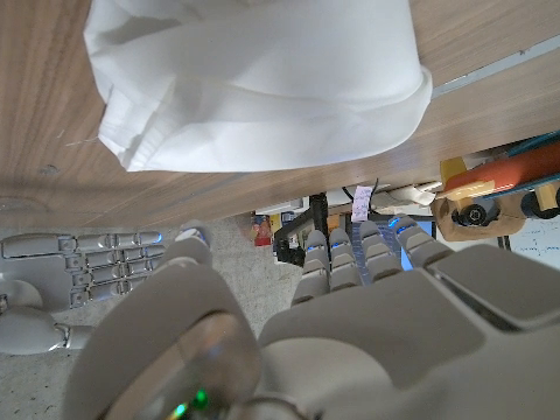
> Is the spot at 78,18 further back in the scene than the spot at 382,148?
No
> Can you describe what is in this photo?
A bundle of soft, folded material rests on a wood-grain surface at the top of the view. Below it are robotic hands with jointed fingers, one close to the camera and another at the left. Behind them are a grey floor and a cluttered background with assorted equipment.
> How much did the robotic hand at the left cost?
I can't tell its price from the photo.
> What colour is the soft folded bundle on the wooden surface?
It is white.
